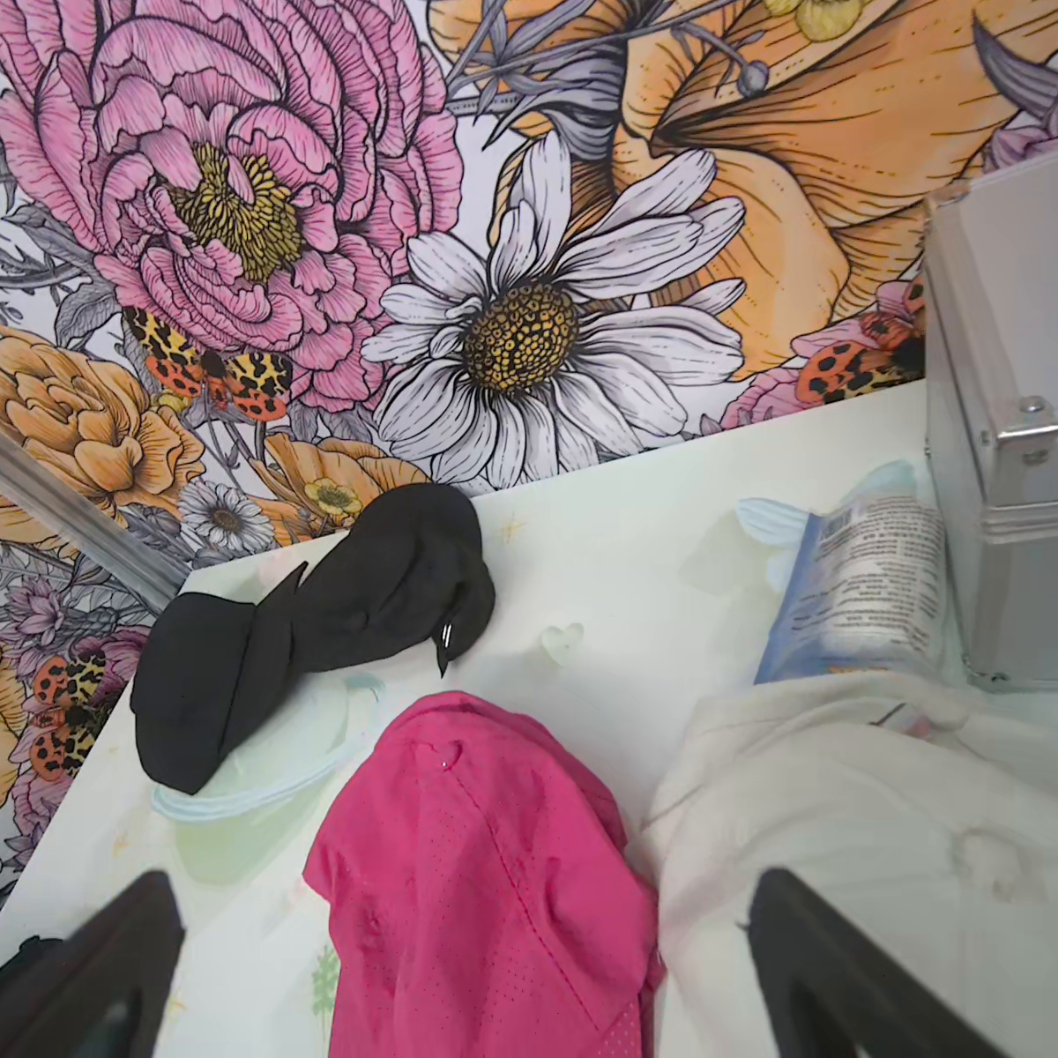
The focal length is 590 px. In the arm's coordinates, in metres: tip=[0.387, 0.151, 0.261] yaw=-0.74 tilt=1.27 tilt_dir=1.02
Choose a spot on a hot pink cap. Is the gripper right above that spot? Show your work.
Hot pink cap: pixel (493, 909)
Going straight down, the gripper lands at: (693, 1019)
Gap right in the picture ≈ -0.093 m
Gap up in the picture ≈ 0.050 m
Picture right, in the arm's axes = (cos(yaw), sin(yaw)) = (cos(-0.74), sin(-0.74)) = (0.738, -0.674)
Picture up, in the arm's axes = (-sin(yaw), cos(yaw)) = (0.674, 0.738)
Move = gap right × picture right + gap up × picture up = -0.093 × (0.738, -0.674) + 0.050 × (0.674, 0.738) = (-0.035, 0.100) m
Target = tip + move = (0.387, 0.151) + (-0.035, 0.100) = (0.352, 0.251) m
Distance to move = √((-0.035)² + 0.100²) = 0.106 m
Lined up (within 0.02 m)? 0.106 ≥ 0.02, so no
